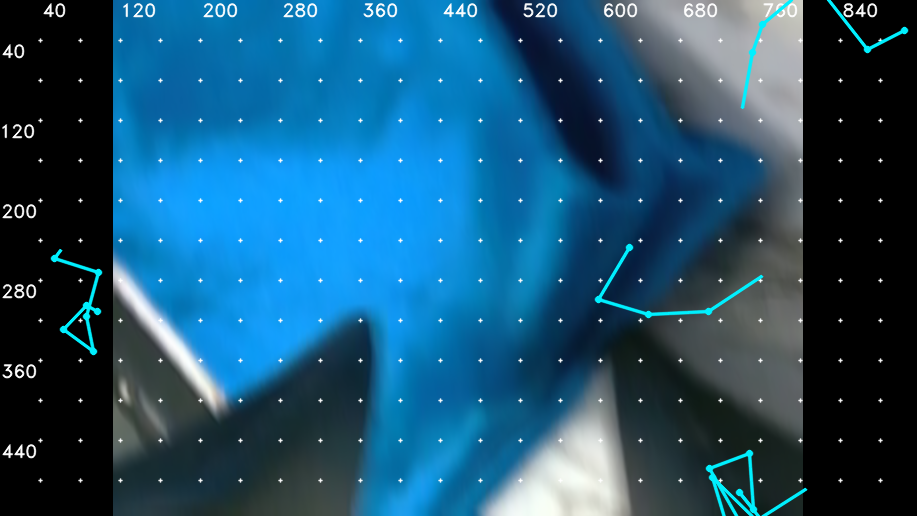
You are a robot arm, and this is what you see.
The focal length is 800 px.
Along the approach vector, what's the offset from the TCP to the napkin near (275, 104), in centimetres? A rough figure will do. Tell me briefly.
Close to 7 cm.
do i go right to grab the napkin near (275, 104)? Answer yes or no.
no
